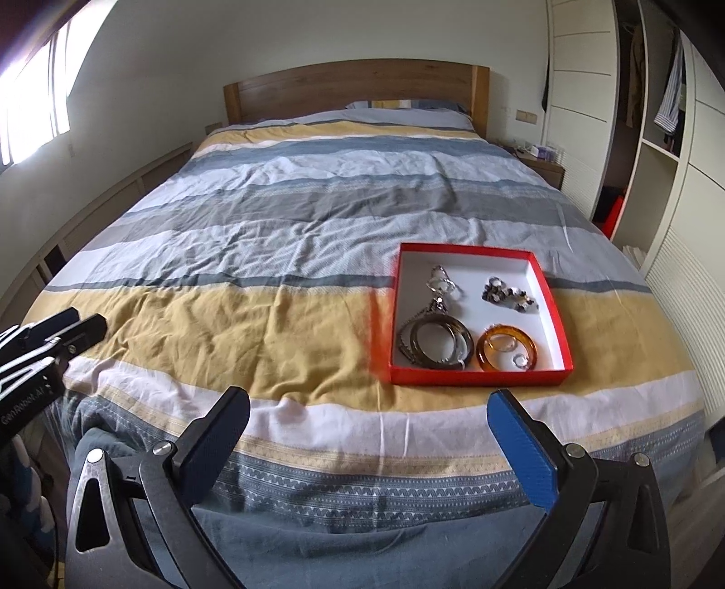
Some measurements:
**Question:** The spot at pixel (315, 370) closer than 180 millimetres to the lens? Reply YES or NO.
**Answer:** NO

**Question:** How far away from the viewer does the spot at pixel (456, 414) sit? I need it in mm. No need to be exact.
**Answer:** 238

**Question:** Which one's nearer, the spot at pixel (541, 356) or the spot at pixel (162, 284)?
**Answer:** spot at pixel (541, 356)

